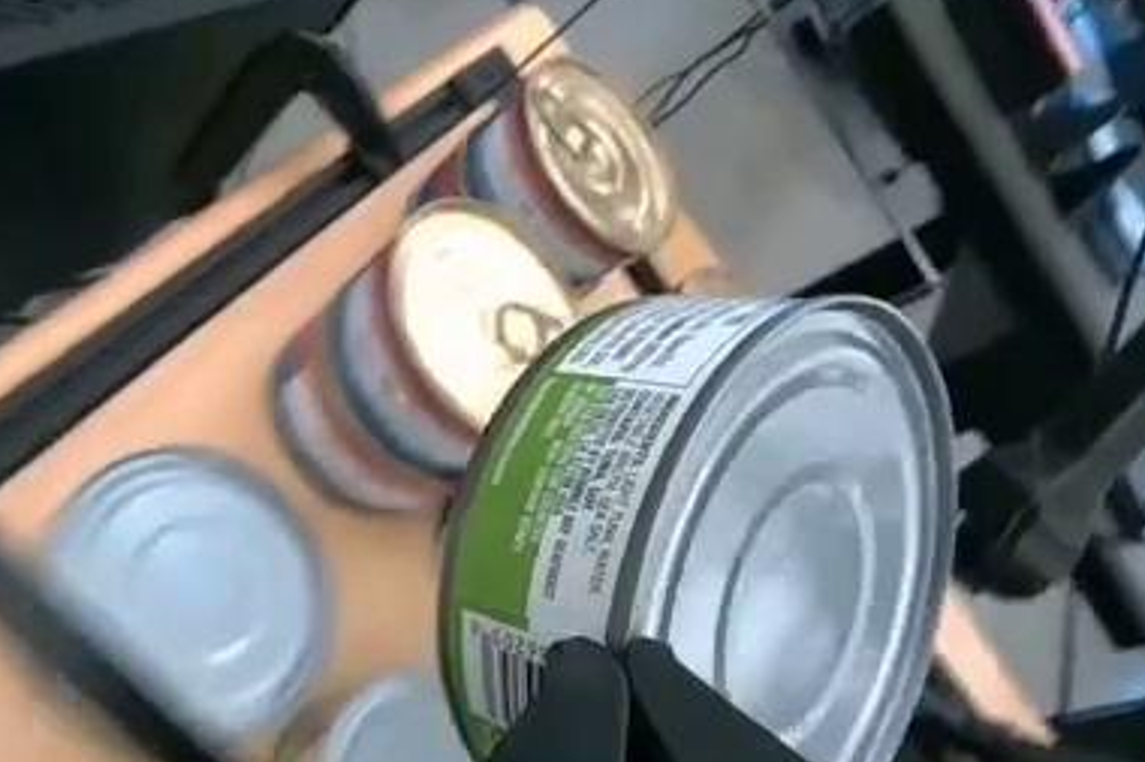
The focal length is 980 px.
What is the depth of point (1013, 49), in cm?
78.2
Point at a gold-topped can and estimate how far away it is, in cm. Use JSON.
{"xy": [558, 161], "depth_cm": 36.1}
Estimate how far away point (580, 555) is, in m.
0.110
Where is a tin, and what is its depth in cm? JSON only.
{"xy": [760, 576], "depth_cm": 13.4}
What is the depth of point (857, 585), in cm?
14.4
